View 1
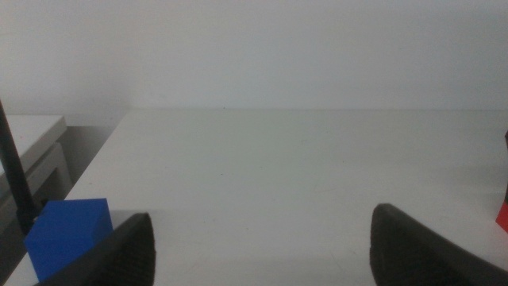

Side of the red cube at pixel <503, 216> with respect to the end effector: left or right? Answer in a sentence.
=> With respect to the fingers, the red cube at pixel <503, 216> is located on the right.
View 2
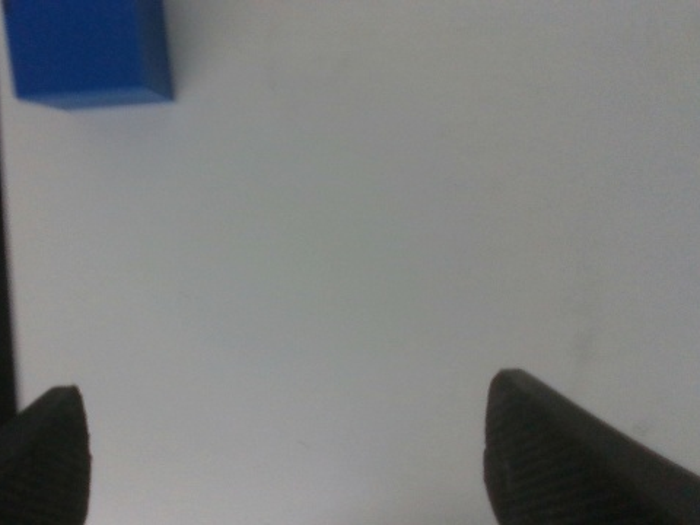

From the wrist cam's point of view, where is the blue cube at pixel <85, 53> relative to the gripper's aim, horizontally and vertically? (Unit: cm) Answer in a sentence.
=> The planar move that aligns the end effector with the blue cube at pixel <85, 53> is 7.0cm to the left and 5.7cm up.
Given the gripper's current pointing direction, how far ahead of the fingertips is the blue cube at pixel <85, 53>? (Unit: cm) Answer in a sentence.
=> Counting only the direction the gripper points, the blue cube at pixel <85, 53> is ahead of the jaw tips by 15.0cm.
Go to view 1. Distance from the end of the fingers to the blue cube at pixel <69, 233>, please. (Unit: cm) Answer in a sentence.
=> Measured from the fingertips, the blue cube at pixel <69, 233> is 23.7cm away.
